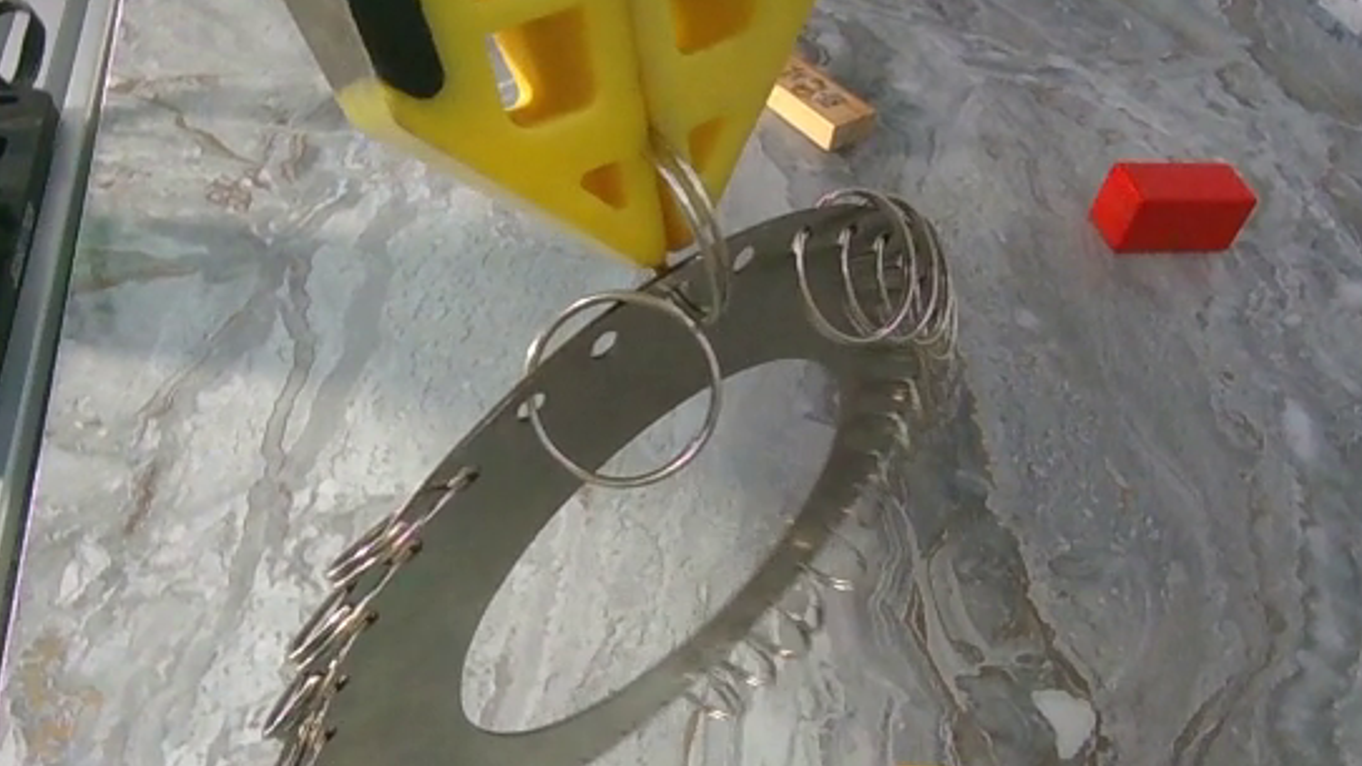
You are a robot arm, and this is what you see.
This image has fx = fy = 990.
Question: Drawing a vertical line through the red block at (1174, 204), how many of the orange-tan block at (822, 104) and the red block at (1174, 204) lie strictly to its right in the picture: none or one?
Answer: None.

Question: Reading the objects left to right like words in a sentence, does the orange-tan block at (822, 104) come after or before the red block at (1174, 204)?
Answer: Before.

